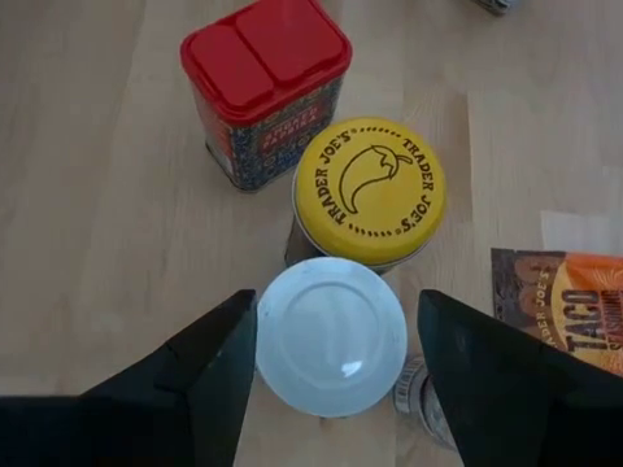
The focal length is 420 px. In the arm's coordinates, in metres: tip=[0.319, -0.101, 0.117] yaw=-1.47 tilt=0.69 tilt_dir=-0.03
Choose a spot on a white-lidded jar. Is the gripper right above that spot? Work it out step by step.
White-lidded jar: pixel (331, 336)
Going straight down, the gripper lands at: (333, 317)
Error right in the image: about -0.001 m
Error up in the image: about -0.006 m
Image right, in the arm's axes = (cos(yaw), sin(yaw)) = (cos(-1.47), sin(-1.47)) = (0.101, -0.995)
Image up, in the arm's axes = (-sin(yaw), cos(yaw)) = (0.995, 0.101)
Move = error right * image right + error up * image up = -0.001 * (0.101, -0.995) + (-0.006) * (0.995, 0.101) = (-0.006, 0.000) m
Target = tip + move = (0.319, -0.101) + (-0.006, 0.000) = (0.313, -0.101) m
Length of the move = sqrt((-0.006)^2 + 0.000^2) = 0.006 m
Lined up (within 0.02 m)? 0.006 < 0.02, so yes
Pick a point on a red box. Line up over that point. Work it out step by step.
Red box: pixel (266, 78)
Going straight down, the gripper lands at: (333, 317)
Error right in the image: about -0.021 m
Error up in the image: about 0.098 m
Image right, in the arm's axes = (cos(yaw), sin(yaw)) = (cos(-1.47), sin(-1.47)) = (0.101, -0.995)
Image up, in the arm's axes = (-sin(yaw), cos(yaw)) = (0.995, 0.101)
Move = error right * image right + error up * image up = -0.021 * (0.101, -0.995) + 0.098 * (0.995, 0.101) = (0.095, 0.031) m
Target = tip + move = (0.319, -0.101) + (0.095, 0.031) = (0.414, -0.070) m
Length of the move = sqrt(0.095^2 + 0.031^2) = 0.100 m
Already lined up (within 0.02 m)? 0.100 >= 0.02, so no
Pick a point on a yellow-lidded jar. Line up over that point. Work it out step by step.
Yellow-lidded jar: pixel (369, 192)
Going straight down, the gripper lands at: (333, 317)
Error right in the image: about 0.012 m
Error up in the image: about 0.038 m
Image right, in the arm's axes = (cos(yaw), sin(yaw)) = (cos(-1.47), sin(-1.47)) = (0.101, -0.995)
Image up, in the arm's axes = (-sin(yaw), cos(yaw)) = (0.995, 0.101)
Move = error right * image right + error up * image up = 0.012 * (0.101, -0.995) + 0.038 * (0.995, 0.101) = (0.039, -0.008) m
Target = tip + move = (0.319, -0.101) + (0.039, -0.008) = (0.358, -0.109) m
Length of the move = sqrt(0.039^2 + (-0.008)^2) = 0.040 m
Already lined up (within 0.02 m)? 0.040 >= 0.02, so no
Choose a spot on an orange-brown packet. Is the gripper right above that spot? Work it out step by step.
Orange-brown packet: pixel (610, 318)
Going straight down, the gripper lands at: (333, 317)
Error right in the image: about 0.168 m
Error up in the image: about 0.015 m
Image right, in the arm's axes = (cos(yaw), sin(yaw)) = (cos(-1.47), sin(-1.47)) = (0.101, -0.995)
Image up, in the arm's axes = (-sin(yaw), cos(yaw)) = (0.995, 0.101)
Move = error right * image right + error up * image up = 0.168 * (0.101, -0.995) + 0.015 * (0.995, 0.101) = (0.032, -0.166) m
Target = tip + move = (0.319, -0.101) + (0.032, -0.166) = (0.351, -0.267) m
Length of the move = sqrt(0.032^2 + (-0.166)^2) = 0.169 m
Lined up (within 0.02 m)? 0.169 >= 0.02, so no
